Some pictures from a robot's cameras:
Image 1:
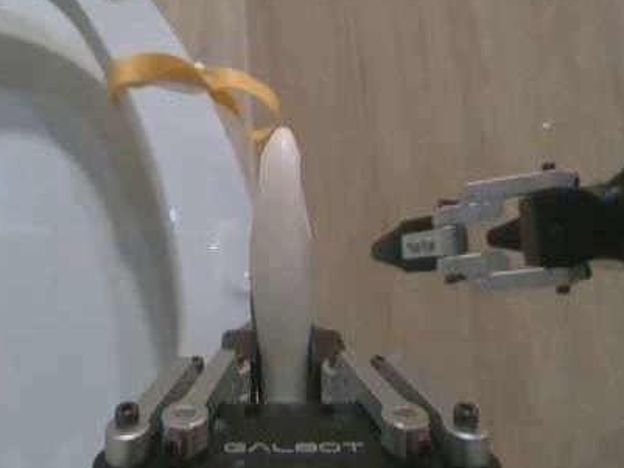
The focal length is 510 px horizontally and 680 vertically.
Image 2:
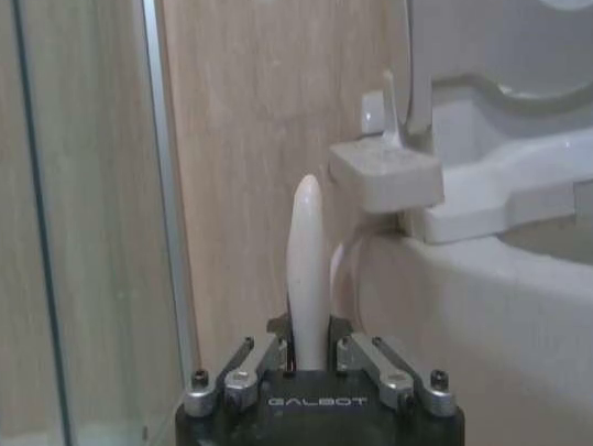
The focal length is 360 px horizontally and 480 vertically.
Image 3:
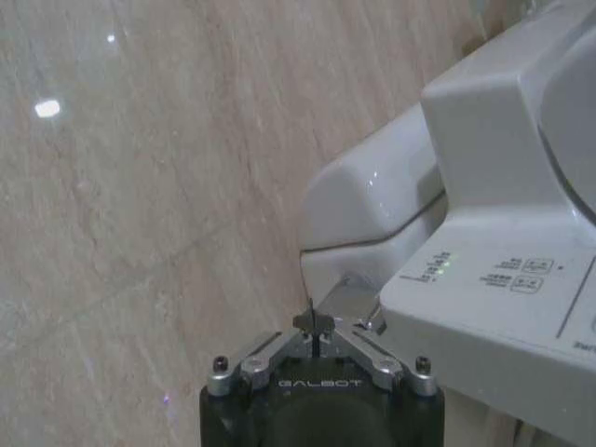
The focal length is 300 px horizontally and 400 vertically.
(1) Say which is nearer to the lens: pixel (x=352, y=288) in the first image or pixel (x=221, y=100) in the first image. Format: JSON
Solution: {"estimate": "pixel (x=221, y=100) in the first image"}
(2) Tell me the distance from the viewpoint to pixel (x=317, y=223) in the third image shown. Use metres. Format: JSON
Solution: {"estimate_m": 0.378}
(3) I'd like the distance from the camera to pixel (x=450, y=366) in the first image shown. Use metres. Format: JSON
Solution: {"estimate_m": 0.667}
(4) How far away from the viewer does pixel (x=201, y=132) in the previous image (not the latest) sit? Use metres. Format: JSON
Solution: {"estimate_m": 0.748}
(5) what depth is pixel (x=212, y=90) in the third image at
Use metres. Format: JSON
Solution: {"estimate_m": 0.372}
